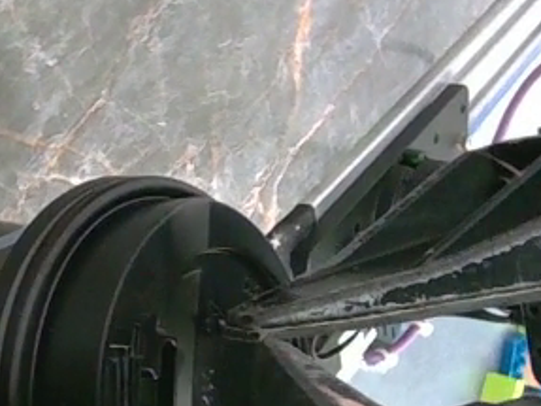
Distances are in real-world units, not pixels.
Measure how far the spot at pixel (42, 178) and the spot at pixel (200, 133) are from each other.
3.4 in.

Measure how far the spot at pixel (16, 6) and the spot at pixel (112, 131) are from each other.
2.4 in.

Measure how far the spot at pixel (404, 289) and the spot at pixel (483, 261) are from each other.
0.6 in.

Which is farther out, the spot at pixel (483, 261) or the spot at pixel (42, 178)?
The spot at pixel (42, 178).

